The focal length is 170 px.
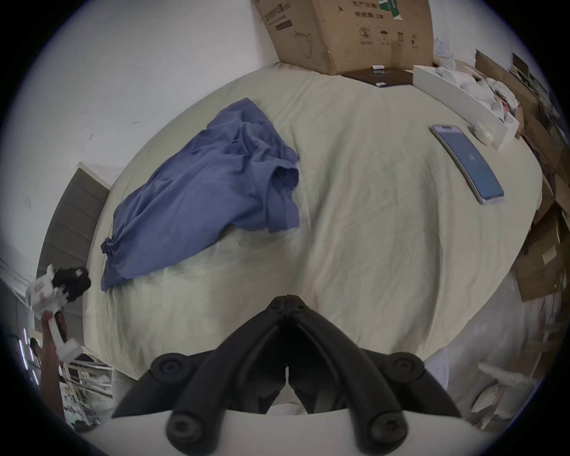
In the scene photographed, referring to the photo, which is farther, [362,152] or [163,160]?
[163,160]

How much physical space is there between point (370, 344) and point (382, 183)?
6.73 inches

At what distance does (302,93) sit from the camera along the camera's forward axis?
328mm

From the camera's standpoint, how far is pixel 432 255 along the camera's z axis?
12.2 cm

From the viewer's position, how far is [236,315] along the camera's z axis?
6.32 inches

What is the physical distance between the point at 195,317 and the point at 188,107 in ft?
3.626

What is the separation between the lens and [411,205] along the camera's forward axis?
5.94 inches

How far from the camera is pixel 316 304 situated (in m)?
0.144

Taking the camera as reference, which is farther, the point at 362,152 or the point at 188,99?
the point at 188,99

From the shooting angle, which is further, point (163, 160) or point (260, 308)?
point (163, 160)

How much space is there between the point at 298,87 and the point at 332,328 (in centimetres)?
51.6

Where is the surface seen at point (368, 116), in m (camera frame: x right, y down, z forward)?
(0.146, -0.196, 0.229)

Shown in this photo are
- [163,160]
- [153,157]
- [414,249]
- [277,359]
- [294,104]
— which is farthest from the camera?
[153,157]

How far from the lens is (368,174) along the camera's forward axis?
0.183 meters

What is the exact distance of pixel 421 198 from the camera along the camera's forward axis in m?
0.150

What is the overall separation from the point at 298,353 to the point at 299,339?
0.037 ft

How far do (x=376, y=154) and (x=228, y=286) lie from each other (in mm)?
250

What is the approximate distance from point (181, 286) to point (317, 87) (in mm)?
508

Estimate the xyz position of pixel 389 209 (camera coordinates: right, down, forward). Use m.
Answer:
(0.112, -0.021, 0.158)

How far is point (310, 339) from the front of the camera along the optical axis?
6.7 centimetres

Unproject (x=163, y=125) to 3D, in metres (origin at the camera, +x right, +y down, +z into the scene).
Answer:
(-0.762, -0.646, 0.747)

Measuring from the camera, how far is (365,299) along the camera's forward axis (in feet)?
0.433

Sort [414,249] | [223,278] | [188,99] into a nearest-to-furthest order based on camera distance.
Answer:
[414,249] < [223,278] < [188,99]
